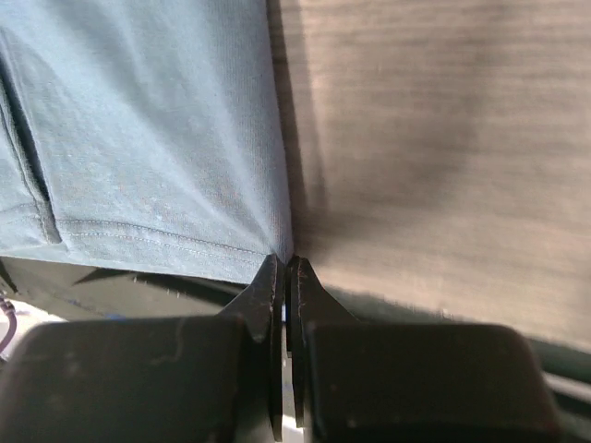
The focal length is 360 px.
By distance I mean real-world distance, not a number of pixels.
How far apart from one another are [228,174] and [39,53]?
9.3 cm

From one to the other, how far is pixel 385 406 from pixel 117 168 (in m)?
0.163

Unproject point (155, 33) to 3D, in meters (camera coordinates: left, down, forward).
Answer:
(0.046, -0.061, 0.117)

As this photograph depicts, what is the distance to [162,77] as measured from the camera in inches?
4.98

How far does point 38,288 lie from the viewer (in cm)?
33.2

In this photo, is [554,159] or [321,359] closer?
[321,359]

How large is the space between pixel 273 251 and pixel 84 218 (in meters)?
0.111

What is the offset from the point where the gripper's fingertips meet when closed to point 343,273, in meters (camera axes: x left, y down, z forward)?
(-0.022, 0.004, 0.002)

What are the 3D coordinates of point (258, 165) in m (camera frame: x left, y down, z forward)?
(0.013, -0.019, 0.125)

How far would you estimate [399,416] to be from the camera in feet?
0.096

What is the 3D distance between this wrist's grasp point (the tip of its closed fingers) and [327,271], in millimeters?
17

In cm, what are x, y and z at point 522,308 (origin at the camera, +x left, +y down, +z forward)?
(-7.8, 3.0, 12.3)

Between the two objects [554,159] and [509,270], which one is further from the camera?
[509,270]

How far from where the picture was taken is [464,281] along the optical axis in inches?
5.02

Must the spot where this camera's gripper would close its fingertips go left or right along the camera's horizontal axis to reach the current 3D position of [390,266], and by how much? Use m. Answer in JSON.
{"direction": "right", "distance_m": 0.038}

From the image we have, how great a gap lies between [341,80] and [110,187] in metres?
0.123

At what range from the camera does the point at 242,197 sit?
139mm

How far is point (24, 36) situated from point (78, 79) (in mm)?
26

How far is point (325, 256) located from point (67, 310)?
0.973 ft

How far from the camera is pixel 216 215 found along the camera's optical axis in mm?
149

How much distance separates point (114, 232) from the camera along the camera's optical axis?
0.183 metres

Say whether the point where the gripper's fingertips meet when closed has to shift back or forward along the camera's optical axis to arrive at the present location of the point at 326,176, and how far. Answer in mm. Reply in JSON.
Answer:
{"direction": "back", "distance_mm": 24}

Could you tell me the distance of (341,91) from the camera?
4.14 inches

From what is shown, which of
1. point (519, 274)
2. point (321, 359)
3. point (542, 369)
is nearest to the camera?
point (321, 359)

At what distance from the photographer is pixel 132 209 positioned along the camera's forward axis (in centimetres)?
17.1

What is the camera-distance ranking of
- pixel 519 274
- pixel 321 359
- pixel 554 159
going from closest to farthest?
pixel 321 359 → pixel 554 159 → pixel 519 274

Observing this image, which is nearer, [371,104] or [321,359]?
[321,359]
